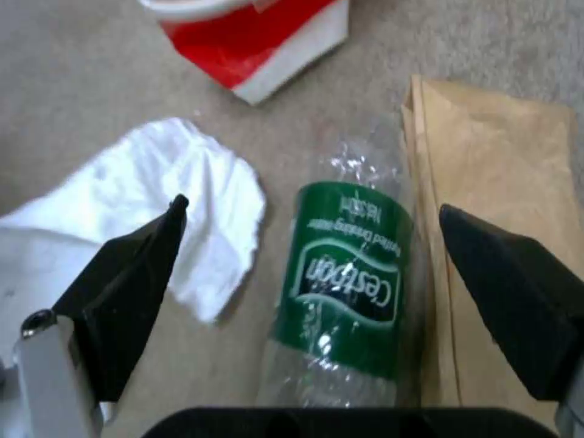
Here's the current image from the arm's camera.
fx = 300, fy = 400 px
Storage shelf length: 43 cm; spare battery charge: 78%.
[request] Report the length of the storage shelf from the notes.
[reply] 43 cm
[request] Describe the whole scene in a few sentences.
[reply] Several pieces of litter lie on a rough grey-brown surface, including a clear plastic bottle, a crumpled white tissue or cloth, a folded brown paper item and a red and white item at the top. Black gripper fingers reach in from the left and right edges.
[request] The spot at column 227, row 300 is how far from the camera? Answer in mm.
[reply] 172 mm
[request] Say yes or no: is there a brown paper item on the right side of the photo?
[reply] Yes, a brown paper item lies on the right side.
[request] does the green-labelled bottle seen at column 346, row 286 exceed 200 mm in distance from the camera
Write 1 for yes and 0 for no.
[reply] 0
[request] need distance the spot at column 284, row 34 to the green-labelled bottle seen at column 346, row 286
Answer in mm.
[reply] 143 mm
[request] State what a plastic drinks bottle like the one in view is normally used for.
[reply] It is normally used for holding drinking water.
